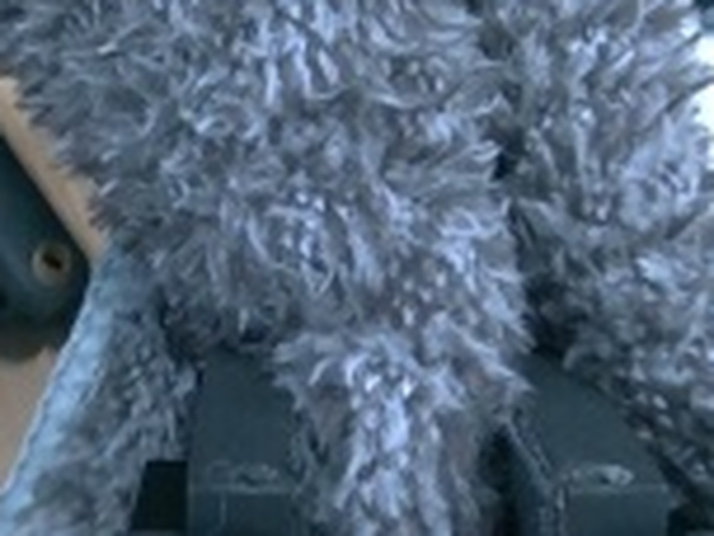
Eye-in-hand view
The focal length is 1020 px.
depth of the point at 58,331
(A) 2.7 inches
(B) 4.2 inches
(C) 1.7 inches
(B) 4.2 inches
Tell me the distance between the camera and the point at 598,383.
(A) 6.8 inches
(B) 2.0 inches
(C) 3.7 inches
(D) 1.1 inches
(C) 3.7 inches
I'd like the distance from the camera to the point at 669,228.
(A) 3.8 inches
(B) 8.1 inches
(A) 3.8 inches
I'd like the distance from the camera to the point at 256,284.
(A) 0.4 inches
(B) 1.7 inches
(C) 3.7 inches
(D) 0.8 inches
(C) 3.7 inches
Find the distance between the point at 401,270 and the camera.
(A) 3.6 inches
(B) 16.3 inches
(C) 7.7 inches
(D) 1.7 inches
(A) 3.6 inches
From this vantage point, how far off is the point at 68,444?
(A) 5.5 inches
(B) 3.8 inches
(B) 3.8 inches
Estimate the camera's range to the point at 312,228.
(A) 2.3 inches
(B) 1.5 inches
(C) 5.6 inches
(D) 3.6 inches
(D) 3.6 inches
